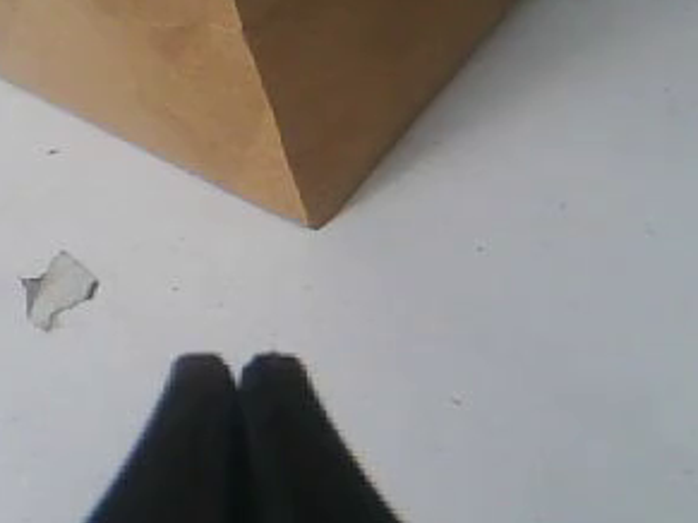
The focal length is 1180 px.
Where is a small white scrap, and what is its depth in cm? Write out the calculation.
Position in the image: (61, 289)
Edges: (24, 312), (84, 267)
Apparent size = √((84 - 24)² + (312 - 267)²) = 75 px
Actual size ≈ 2.0 cm
Depth = focal length · actual size / apparent size = 1180 · 2.0 / 75 = 31.5 cm
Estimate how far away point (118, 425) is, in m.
0.286
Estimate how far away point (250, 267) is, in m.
0.313
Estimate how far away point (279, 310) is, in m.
0.300
